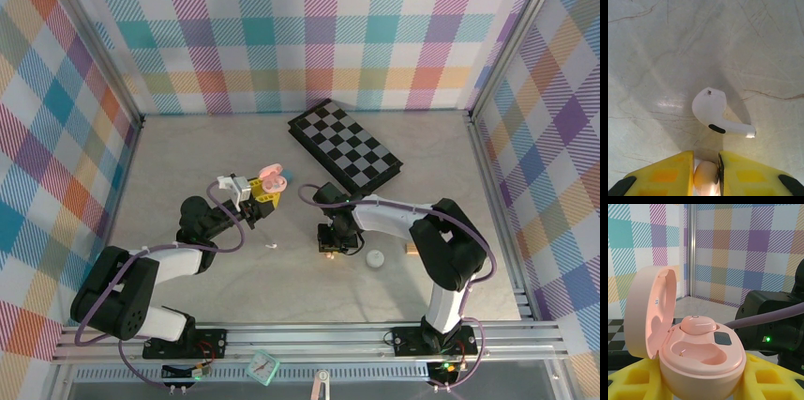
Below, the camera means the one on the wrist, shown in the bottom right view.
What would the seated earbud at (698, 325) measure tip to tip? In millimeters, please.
About 21mm

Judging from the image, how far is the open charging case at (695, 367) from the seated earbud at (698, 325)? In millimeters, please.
About 32mm

